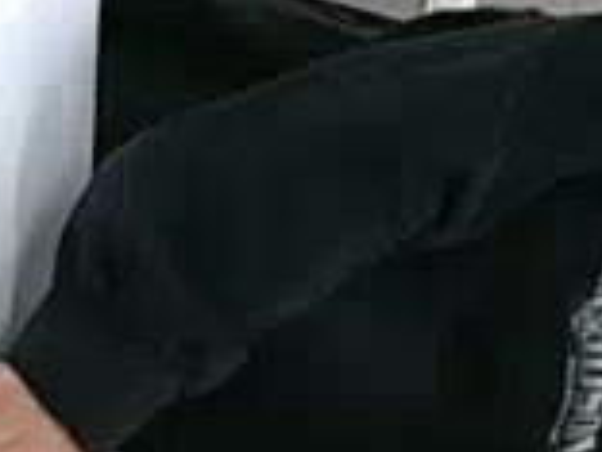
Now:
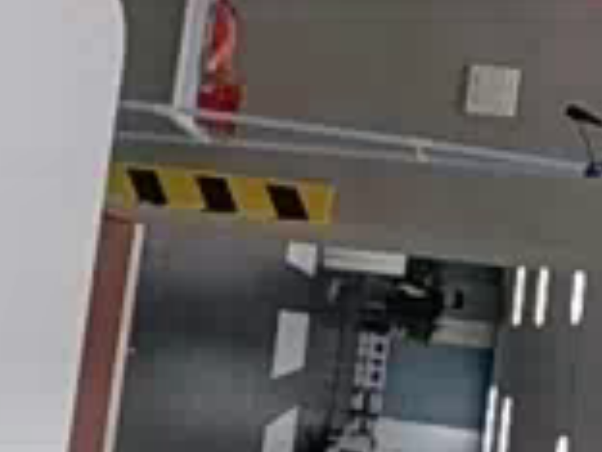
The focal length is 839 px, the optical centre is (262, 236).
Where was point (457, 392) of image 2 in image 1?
hidden
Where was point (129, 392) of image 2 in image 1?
hidden
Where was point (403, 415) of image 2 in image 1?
hidden
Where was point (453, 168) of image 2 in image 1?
hidden
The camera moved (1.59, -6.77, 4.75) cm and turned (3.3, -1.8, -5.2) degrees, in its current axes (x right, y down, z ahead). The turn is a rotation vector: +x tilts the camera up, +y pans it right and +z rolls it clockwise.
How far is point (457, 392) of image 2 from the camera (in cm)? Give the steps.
Same point in image 1: hidden, so can't triangulate
Depth ~ 1232.3 cm
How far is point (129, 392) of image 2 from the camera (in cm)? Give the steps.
Same point in image 1: hidden, so can't triangulate
Depth ~ 330.8 cm
